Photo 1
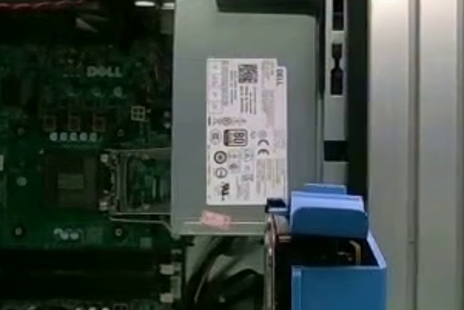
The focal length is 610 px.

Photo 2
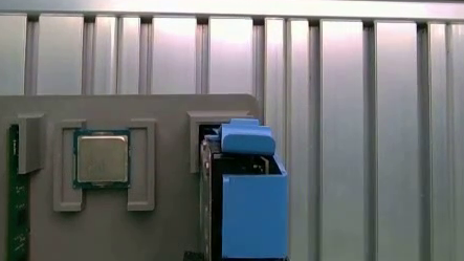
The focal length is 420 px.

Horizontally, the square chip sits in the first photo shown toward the left.
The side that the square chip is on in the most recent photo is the left.
